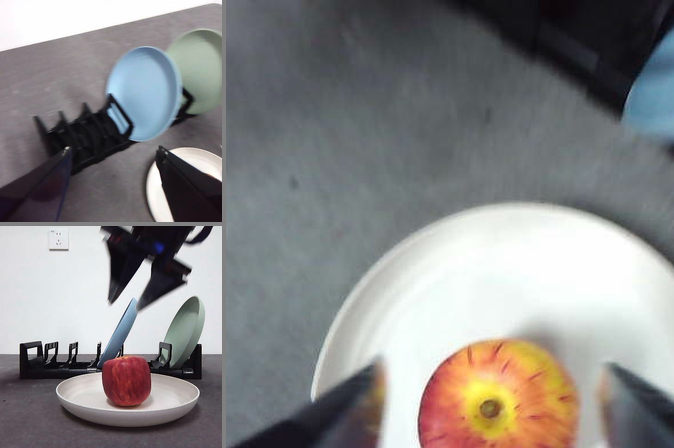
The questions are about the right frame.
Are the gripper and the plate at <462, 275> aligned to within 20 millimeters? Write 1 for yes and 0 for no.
0
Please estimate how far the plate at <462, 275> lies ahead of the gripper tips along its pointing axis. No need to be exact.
I'd say 0.15 meters.
